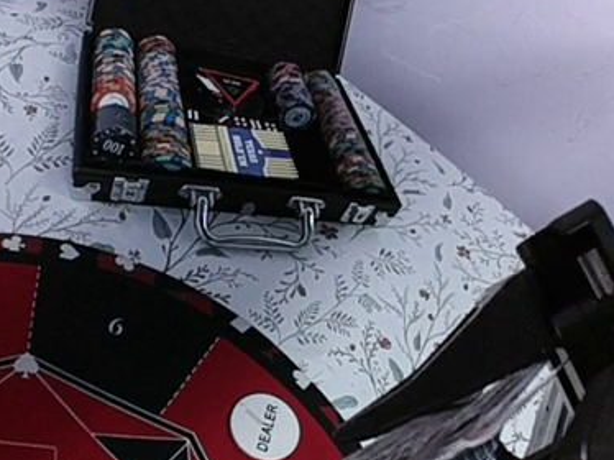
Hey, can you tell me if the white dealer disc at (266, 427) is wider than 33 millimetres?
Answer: yes
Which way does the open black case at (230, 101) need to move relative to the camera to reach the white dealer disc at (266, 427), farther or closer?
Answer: closer
